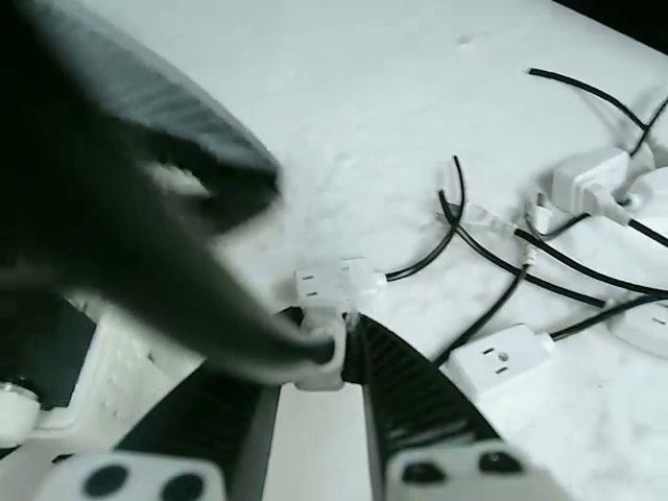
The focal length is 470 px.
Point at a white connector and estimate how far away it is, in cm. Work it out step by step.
Position in the image: (588, 182)
Edge pixels: (552, 186), (622, 186)
Apparent size = 622 − 552 = 70 px
Actual size ≈ 4.6 cm
Distance = focal length × actual size ÷ apparent size = 470 × 4.6 ÷ 70 = 30.9 cm
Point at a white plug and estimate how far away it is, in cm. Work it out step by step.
Position in the image: (485, 364)
Edge pixels: (489, 336), (511, 380)
Apparent size = √((511 − 489)² + (380 − 336)²) = 49 px
Actual size ≈ 2.5 cm
Distance = focal length × actual size ÷ apparent size = 470 × 2.5 ÷ 49 = 24.0 cm
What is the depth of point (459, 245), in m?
0.315
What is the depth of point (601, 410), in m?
0.254
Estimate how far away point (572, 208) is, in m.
0.318
